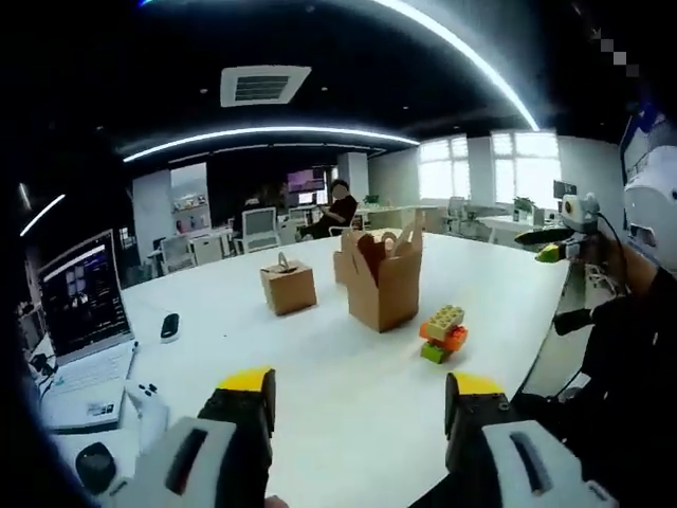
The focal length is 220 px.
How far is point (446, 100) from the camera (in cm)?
254.2
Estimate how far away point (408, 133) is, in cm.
439.2
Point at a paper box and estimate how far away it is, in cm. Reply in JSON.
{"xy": [382, 275], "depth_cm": 32.9}
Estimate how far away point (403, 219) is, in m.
4.364
